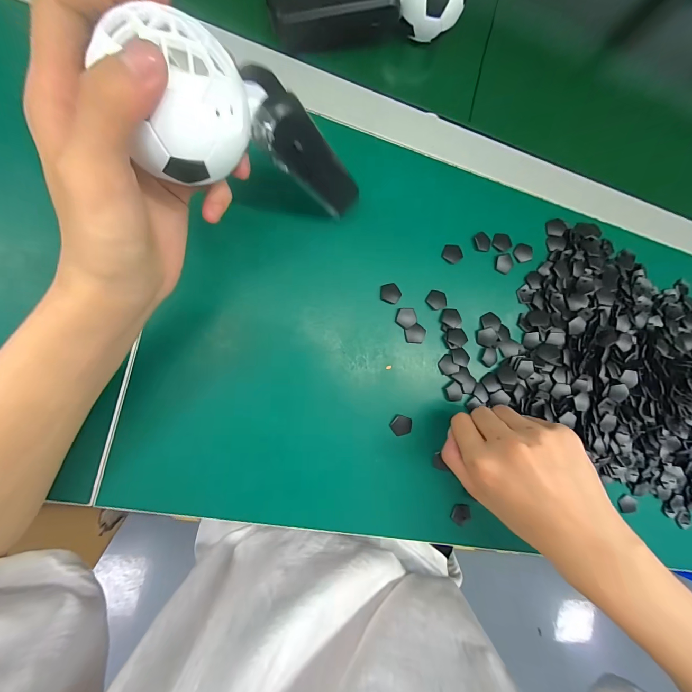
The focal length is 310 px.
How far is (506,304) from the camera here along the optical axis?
0.304 m

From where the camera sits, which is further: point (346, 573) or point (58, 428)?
point (346, 573)

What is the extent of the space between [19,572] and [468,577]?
1.862ft

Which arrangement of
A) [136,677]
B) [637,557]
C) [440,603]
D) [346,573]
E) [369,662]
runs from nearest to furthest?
[136,677], [637,557], [369,662], [346,573], [440,603]

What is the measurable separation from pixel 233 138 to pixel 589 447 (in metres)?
0.374

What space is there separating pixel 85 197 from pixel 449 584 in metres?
0.435

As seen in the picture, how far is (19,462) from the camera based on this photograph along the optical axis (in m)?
0.171

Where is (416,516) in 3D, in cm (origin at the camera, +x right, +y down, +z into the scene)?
(6.4, 15.4, 28.1)

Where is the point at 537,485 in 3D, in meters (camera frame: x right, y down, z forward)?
(0.124, 0.091, 0.201)

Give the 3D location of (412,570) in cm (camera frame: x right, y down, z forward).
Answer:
(8.4, 28.1, 38.9)

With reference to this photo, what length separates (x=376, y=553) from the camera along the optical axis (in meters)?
0.310

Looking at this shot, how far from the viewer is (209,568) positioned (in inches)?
10.44

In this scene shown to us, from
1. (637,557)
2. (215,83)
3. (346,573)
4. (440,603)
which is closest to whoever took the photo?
(215,83)

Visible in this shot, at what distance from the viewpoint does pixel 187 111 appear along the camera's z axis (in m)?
0.125

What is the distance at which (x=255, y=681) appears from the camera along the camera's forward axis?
17.6cm

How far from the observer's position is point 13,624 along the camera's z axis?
18.1 centimetres

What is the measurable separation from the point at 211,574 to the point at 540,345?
36.2 cm

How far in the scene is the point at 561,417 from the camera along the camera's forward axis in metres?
0.288

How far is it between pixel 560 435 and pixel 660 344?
21.6 cm

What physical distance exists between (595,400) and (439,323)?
17.3 centimetres

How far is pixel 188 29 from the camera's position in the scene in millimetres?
120

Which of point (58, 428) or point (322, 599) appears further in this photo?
point (322, 599)

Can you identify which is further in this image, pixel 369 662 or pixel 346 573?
pixel 346 573
